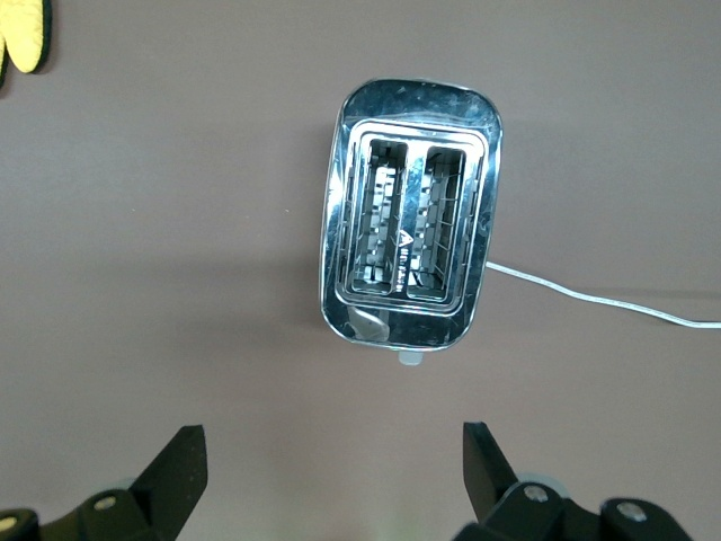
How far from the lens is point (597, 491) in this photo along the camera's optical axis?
0.623 m

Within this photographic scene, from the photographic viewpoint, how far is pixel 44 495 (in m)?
0.656

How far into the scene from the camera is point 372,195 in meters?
0.499

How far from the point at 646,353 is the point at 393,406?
0.353 metres

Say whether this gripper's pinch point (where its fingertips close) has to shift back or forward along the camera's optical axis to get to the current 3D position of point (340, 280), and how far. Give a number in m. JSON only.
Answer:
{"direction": "forward", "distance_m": 0.246}

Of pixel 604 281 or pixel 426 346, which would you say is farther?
pixel 604 281

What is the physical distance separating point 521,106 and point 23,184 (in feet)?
2.183

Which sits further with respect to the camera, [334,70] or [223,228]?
[223,228]

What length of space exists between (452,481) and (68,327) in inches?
23.35

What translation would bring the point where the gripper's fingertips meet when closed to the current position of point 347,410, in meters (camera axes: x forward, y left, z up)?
(0.454, 0.011, -0.137)

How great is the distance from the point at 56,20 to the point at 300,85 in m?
0.321

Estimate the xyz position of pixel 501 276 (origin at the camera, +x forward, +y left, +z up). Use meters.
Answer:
(0.580, -0.185, -0.006)

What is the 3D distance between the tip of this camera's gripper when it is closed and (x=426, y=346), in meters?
0.264

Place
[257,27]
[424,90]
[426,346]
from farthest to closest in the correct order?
[257,27] > [426,346] > [424,90]

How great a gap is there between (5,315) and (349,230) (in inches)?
21.58

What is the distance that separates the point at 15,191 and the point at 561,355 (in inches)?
30.57

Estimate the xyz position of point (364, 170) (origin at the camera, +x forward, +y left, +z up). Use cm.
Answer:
(39.4, -0.1, 9.1)

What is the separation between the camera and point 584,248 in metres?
0.570

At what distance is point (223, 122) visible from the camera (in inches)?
22.17

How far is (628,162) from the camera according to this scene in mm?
551

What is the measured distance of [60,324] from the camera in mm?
613

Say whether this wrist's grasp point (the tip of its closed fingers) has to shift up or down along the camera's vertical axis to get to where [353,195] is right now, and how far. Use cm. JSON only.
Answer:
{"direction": "up", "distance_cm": 12.9}

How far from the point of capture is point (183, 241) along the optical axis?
1.933 ft

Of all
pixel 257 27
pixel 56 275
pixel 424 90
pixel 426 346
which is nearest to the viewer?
pixel 424 90

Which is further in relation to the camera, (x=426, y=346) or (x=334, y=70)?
(x=334, y=70)

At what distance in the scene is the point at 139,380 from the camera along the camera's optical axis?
62.2 centimetres

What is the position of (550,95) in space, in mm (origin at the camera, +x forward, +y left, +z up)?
(542, -235, 222)
